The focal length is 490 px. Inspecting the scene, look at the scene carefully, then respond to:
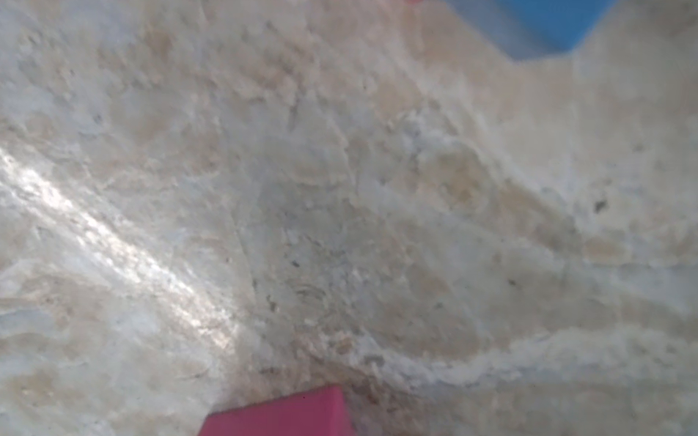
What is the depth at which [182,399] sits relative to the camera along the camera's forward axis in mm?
103

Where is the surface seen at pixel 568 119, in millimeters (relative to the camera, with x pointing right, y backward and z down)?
(38, -93, -15)

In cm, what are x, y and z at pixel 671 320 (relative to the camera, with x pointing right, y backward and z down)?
(6.1, -9.8, 1.9)

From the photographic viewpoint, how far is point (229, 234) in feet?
0.32

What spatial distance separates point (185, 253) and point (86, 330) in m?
0.03

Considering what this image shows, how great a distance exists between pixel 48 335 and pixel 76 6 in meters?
0.06

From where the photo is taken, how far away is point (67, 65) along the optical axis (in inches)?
3.61

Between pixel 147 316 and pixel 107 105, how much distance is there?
0.130ft

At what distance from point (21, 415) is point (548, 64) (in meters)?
0.13

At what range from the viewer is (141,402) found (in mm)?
103

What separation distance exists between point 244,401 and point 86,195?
5.1 cm

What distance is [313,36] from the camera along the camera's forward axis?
9.1 centimetres

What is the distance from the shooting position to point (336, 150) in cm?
9.4

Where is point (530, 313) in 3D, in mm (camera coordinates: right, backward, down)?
(35, -98, 18)

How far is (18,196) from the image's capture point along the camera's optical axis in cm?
9.6

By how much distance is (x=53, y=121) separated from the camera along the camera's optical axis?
0.09m

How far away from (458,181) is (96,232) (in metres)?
0.07

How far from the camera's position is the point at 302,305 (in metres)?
0.10
